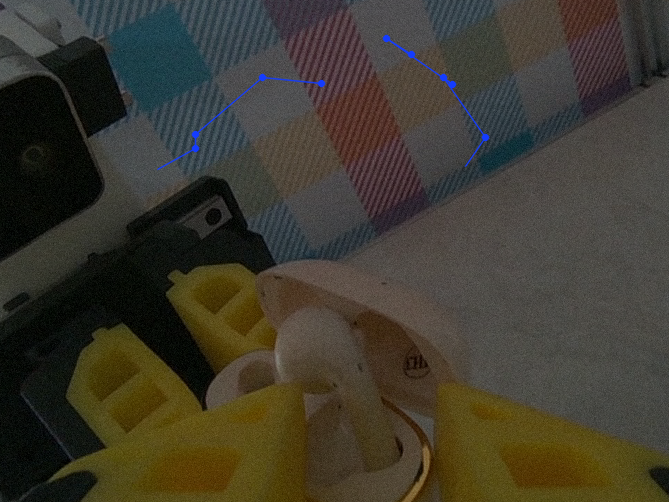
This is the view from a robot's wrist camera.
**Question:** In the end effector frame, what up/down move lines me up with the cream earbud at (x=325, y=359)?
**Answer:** up by 1.0 cm

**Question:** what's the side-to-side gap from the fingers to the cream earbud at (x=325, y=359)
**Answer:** left by 0.7 cm

